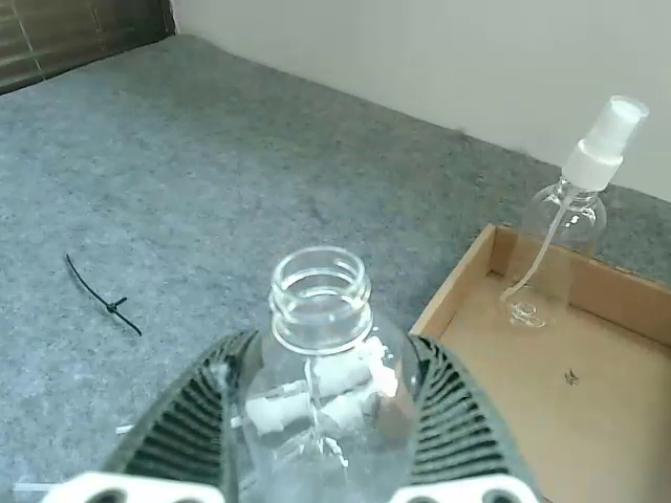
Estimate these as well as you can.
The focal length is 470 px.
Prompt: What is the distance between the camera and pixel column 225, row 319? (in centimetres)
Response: 30.9cm.

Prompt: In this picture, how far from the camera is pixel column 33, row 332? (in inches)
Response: 11.9in.

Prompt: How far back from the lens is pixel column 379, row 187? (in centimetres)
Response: 41.2cm.

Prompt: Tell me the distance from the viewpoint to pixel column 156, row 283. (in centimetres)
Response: 33.2cm.

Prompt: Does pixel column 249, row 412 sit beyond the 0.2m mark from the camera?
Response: No.

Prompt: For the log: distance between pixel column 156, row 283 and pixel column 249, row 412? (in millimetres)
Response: 255mm.

